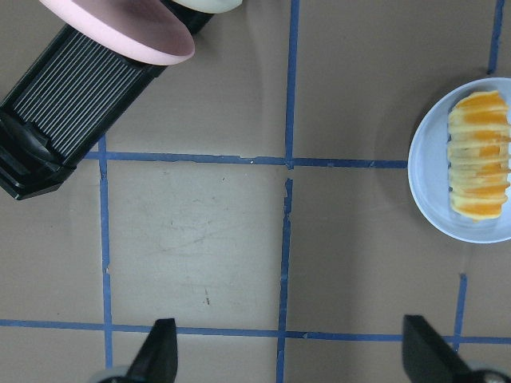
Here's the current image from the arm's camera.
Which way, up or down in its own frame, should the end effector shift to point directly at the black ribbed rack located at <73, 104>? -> up
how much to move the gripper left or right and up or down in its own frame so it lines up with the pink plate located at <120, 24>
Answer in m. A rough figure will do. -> left: 0.13 m, up: 0.18 m
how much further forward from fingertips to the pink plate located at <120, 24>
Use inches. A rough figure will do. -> 7 in
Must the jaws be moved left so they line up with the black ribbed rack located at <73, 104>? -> yep
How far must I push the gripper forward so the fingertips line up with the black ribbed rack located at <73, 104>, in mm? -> 299 mm
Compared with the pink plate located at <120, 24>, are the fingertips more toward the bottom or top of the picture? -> bottom
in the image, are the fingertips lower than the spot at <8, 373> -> nope
